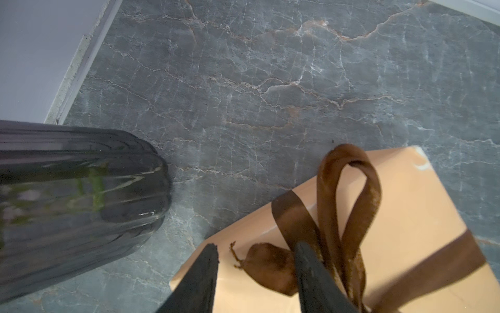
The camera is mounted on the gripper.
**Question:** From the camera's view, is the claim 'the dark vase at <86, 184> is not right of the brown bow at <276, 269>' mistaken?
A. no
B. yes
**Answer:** A.

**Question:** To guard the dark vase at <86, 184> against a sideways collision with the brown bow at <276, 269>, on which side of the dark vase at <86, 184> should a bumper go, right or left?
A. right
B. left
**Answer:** A.

